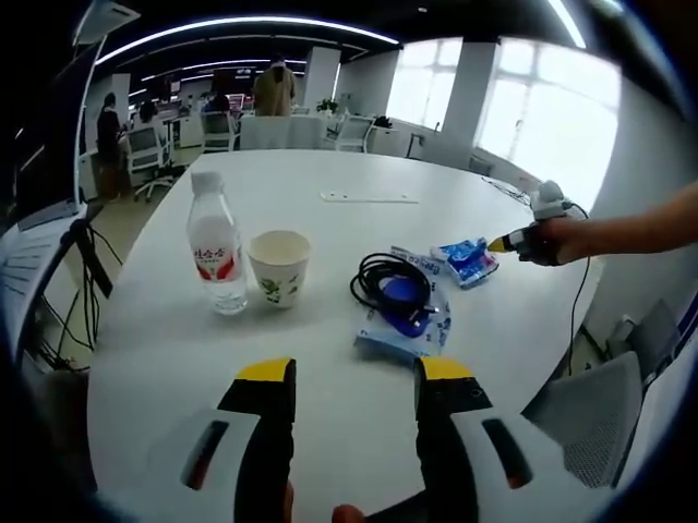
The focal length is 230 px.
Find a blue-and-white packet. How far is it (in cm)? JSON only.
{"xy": [376, 331], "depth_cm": 26.3}
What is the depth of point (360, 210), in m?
0.540
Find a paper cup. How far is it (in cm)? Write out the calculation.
Pixel: (279, 253)
Edge pixels: (268, 302), (283, 231)
Size in pixels = sqrt((283 - 268)^2 + (302 - 231)^2) = 73 px
True size ≈ 8.8 cm
Depth = focal length * true size / size in pixels = 230 * 8.8 / 73 = 27.7 cm
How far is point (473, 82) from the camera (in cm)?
208.6
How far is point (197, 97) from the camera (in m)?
3.229
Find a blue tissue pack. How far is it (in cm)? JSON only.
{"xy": [469, 260], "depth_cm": 40.2}
